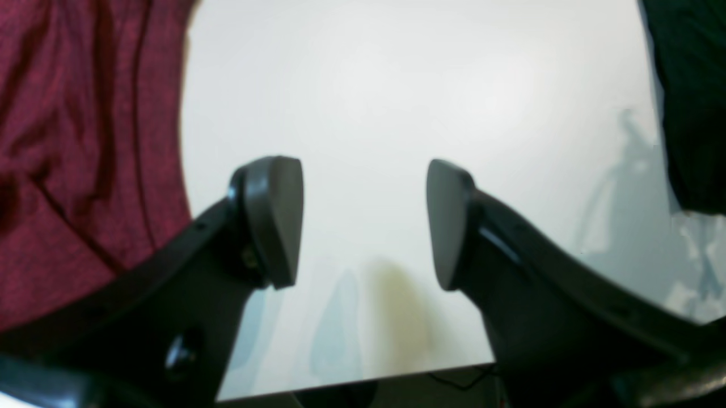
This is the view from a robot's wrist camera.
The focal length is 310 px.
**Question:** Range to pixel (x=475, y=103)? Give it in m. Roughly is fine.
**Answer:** 0.20 meters

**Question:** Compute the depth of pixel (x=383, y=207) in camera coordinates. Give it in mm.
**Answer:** 174 millimeters

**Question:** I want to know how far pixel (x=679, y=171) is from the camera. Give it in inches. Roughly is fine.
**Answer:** 10 inches

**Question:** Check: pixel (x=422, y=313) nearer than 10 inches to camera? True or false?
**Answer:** true

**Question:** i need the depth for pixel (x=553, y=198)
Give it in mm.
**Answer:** 208 millimeters

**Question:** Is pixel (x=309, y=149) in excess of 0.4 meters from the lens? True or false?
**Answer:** false

